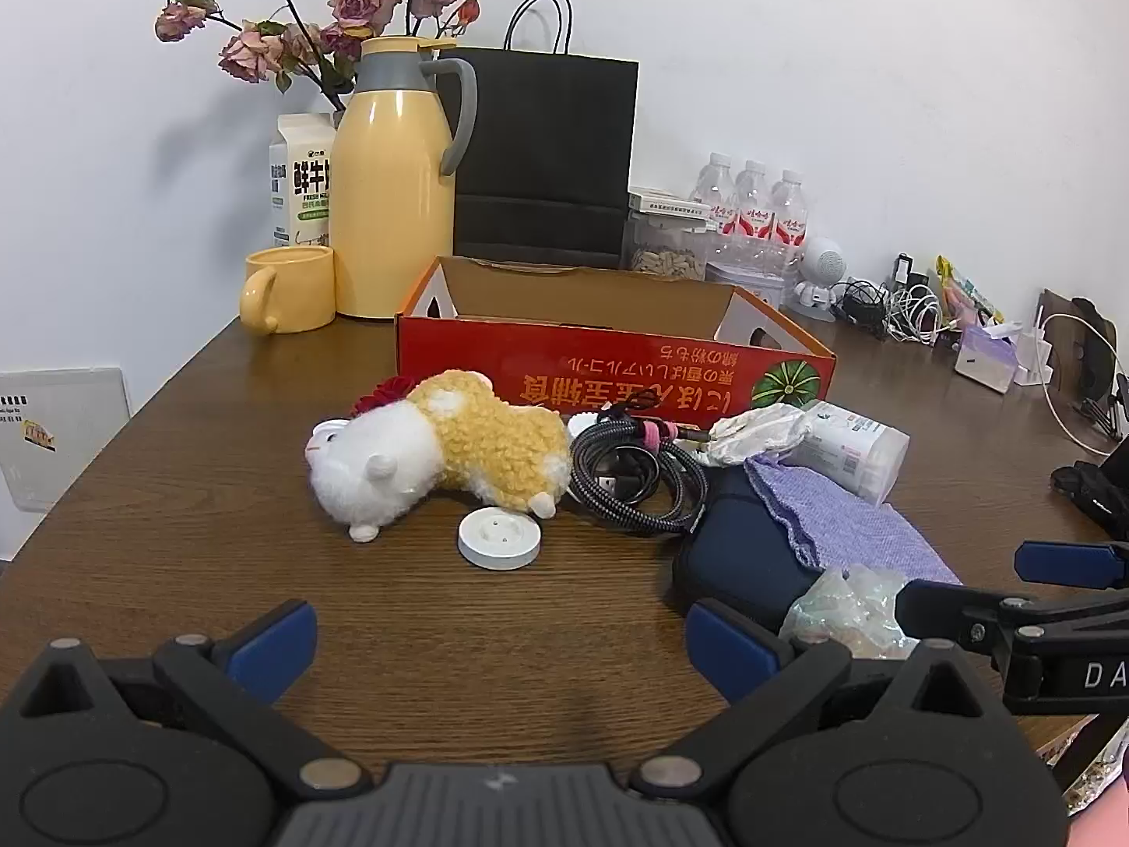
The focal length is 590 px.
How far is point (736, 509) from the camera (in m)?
0.28
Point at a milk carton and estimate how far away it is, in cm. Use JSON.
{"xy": [299, 173], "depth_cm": 59.1}
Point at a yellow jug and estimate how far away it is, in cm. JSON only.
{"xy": [394, 181], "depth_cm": 53.5}
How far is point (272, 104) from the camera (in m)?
0.69
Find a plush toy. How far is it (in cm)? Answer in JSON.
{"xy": [436, 453], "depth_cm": 29.8}
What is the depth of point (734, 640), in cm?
11.5
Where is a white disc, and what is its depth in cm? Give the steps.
Pixel: (499, 538)
Edges: (457, 531), (540, 549)
Size in pixels = √((540 − 457)² + (549 − 531)²) = 85 px
Physical size ≈ 4.2 cm
Distance = focal length × physical size ÷ size in pixels = 590 × 4.2 ÷ 85 = 29.2 cm
